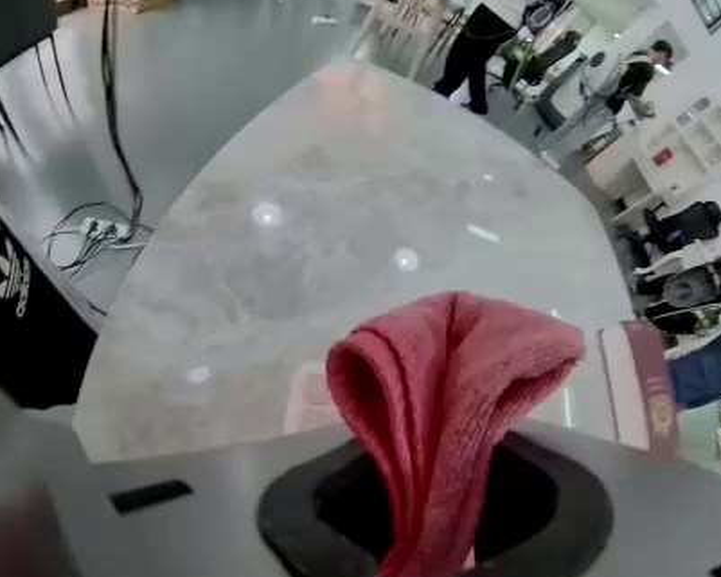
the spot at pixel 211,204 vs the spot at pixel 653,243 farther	The spot at pixel 653,243.
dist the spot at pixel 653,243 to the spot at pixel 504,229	340.2 centimeters.
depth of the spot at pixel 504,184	35.4 centimeters.
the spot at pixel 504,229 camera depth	31.1 centimeters.
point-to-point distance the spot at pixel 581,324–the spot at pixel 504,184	24.3 centimeters.
